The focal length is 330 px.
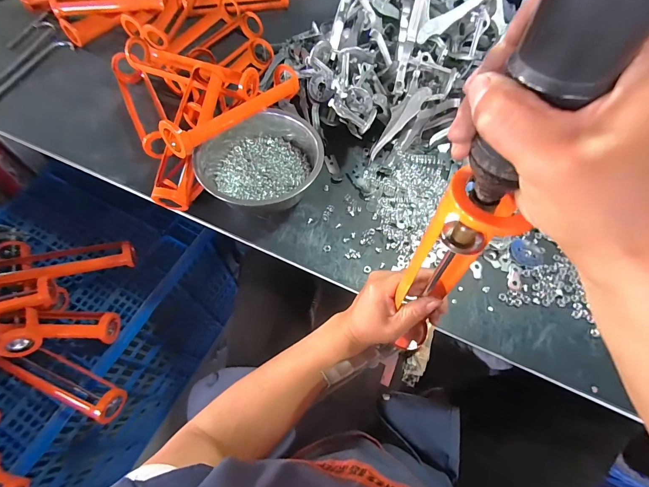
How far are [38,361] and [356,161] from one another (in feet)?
2.266

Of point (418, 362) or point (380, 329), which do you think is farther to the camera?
point (418, 362)

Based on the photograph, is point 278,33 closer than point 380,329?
No

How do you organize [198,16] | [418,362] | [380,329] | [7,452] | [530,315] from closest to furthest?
[380,329]
[418,362]
[530,315]
[7,452]
[198,16]

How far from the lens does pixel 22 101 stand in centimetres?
63.1

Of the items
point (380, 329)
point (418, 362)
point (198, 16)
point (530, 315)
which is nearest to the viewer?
point (380, 329)

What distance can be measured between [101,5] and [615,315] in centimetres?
106.6

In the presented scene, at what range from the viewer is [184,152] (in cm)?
44.1

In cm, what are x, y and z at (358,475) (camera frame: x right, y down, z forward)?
(3.0, 20.9, 29.6)

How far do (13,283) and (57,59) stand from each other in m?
0.471

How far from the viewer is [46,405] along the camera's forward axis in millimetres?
549

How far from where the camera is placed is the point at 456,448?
469 millimetres

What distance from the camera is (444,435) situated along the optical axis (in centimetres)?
48.0

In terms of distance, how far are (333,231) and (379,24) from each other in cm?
33.1

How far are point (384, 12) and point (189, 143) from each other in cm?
36.6

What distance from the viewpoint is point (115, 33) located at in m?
0.725

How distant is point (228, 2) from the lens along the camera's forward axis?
2.388 ft

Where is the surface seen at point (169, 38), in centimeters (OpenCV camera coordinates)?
(-33.1, -43.9, 68.3)

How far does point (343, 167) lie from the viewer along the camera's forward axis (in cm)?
56.1

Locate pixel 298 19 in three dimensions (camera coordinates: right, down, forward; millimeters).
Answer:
(-65, -564, 811)

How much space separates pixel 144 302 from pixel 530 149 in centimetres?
68.1

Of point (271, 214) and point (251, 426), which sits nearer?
point (251, 426)

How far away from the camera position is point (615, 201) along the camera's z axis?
135 millimetres
